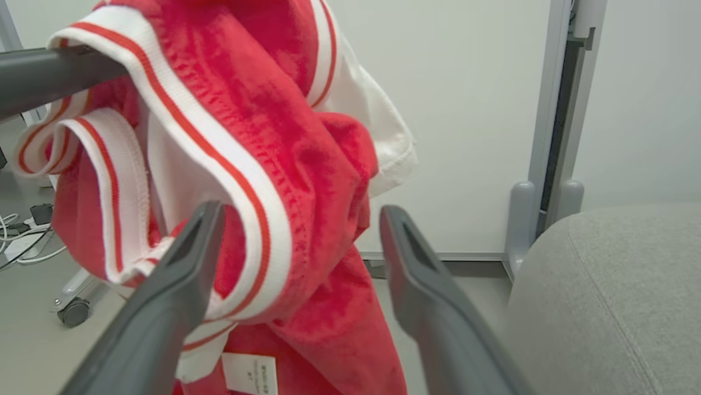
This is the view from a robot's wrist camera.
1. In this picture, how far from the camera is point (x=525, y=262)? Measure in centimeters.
52.2 centimeters, roughly.
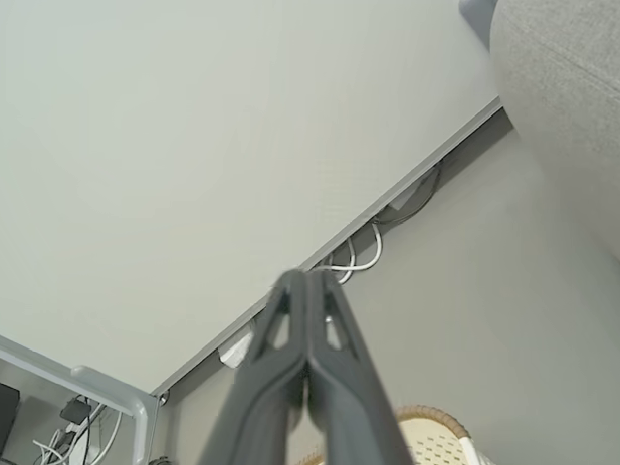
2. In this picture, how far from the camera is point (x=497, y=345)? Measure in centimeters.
61.4 centimeters, roughly.
